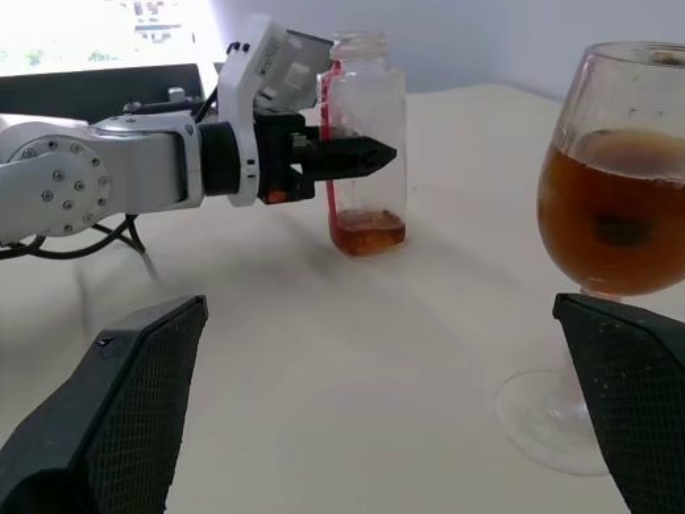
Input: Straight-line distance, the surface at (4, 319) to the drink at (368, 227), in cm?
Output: Looks like 26.1 cm.
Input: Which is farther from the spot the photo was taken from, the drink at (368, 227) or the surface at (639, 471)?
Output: The drink at (368, 227) is further away.
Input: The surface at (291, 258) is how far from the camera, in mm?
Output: That's 398 mm.
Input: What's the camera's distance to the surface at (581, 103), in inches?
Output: Around 7.5 in.
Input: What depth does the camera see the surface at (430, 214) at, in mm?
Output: About 462 mm.
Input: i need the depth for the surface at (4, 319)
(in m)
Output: It's 0.334 m away.
